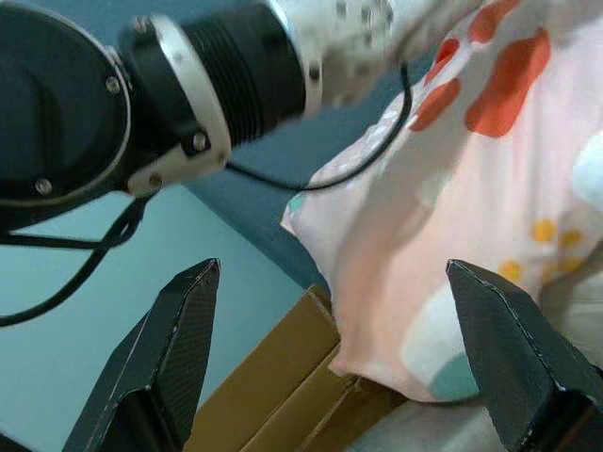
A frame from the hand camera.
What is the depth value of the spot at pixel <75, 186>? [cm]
12.4 centimetres
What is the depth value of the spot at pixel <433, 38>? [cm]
19.5 centimetres
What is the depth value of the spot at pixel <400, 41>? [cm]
17.8 centimetres
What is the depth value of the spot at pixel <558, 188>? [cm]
19.4 centimetres
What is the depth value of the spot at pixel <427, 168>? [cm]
26.1 centimetres
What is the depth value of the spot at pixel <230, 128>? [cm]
15.6 centimetres
